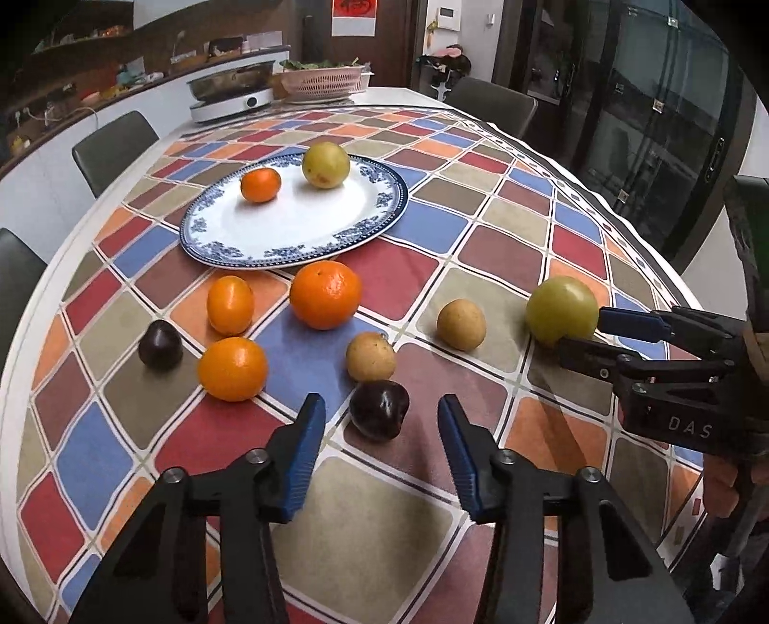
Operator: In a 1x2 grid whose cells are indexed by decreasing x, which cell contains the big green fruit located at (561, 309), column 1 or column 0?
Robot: Column 0
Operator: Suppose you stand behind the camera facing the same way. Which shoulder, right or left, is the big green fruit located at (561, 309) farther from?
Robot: Left
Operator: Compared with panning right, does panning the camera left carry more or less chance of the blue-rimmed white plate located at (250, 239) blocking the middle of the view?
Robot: More
